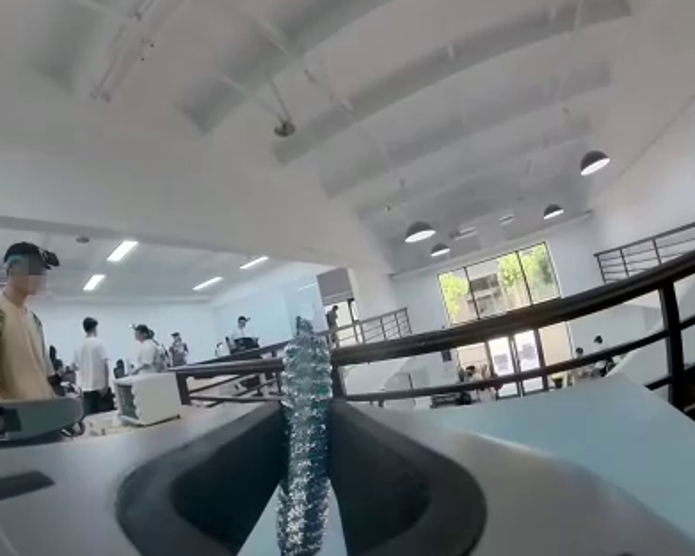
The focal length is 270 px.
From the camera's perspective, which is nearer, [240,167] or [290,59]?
[290,59]

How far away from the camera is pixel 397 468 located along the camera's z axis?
67 millimetres

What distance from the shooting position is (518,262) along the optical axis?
6.075 m

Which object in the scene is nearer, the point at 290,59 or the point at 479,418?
the point at 479,418

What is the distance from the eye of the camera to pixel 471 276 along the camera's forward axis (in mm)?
6479

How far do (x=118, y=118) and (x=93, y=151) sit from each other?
0.533 m

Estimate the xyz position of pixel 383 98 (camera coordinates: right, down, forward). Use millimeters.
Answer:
(518, -2305, 3102)

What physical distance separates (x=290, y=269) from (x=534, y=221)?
5855mm

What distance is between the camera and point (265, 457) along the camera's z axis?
85mm

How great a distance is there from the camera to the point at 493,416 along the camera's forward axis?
755 mm

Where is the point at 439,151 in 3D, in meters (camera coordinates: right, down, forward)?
(1.658, -2.179, 4.402)

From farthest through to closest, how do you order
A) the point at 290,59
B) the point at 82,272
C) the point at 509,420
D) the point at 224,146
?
the point at 82,272, the point at 224,146, the point at 290,59, the point at 509,420

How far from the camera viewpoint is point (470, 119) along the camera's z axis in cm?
386.0

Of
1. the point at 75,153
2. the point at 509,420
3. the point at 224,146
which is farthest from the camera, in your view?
the point at 224,146

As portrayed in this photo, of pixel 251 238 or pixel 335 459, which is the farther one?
pixel 251 238

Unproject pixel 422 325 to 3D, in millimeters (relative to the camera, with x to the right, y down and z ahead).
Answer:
(1875, 1194, 6667)

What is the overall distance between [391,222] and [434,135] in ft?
8.468

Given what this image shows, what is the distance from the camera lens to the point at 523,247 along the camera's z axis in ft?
19.627

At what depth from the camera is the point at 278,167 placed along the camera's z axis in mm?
3890

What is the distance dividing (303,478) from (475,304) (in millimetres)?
7096

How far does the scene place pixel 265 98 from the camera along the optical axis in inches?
96.62

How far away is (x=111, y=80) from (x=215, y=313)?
16.385 ft

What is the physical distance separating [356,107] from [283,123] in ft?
5.037
